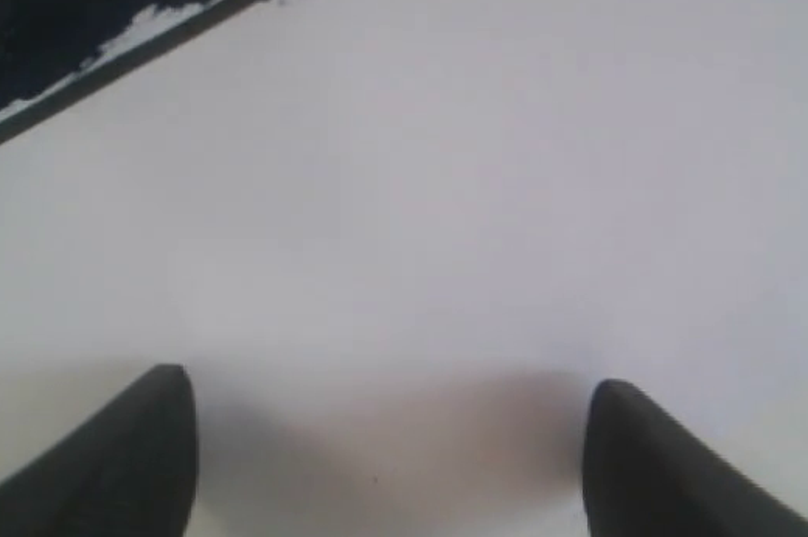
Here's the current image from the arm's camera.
Prompt: What advance is still needed to bring the fingertips level with the square at column 78, row 8? Measure in mm.
Response: 25

Prompt: Q: in the gripper's frame, how should the end effector translate to align with the square at column 78, row 8? Measure in mm.
Response: left by 49 and up by 68

